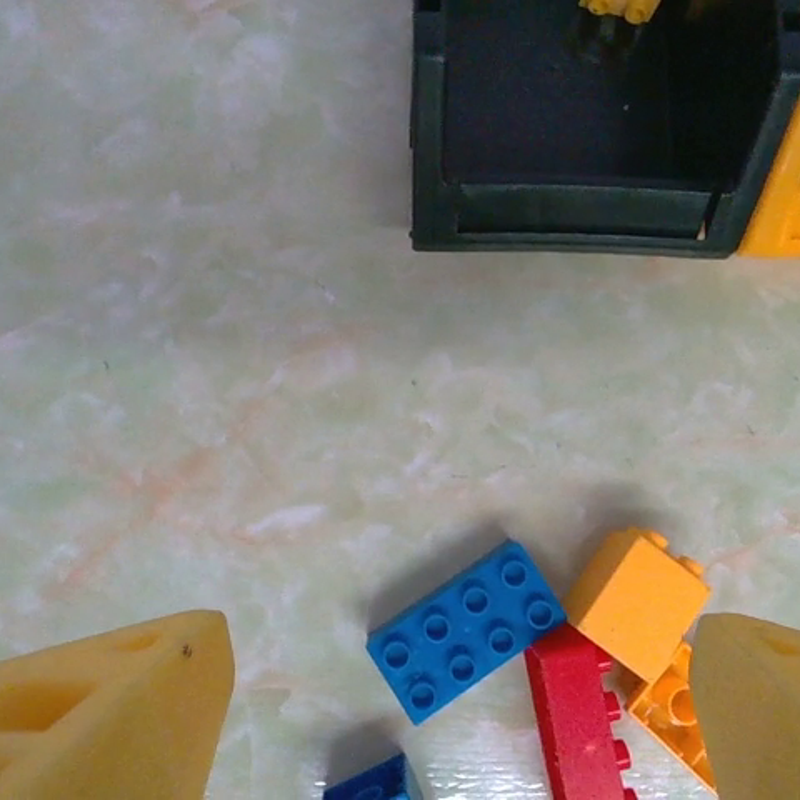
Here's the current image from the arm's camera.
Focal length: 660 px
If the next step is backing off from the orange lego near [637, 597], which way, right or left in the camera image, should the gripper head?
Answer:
left
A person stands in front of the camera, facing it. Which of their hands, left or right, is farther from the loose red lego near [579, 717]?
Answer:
right
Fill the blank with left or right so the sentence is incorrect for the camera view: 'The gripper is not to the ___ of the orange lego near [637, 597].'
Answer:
left
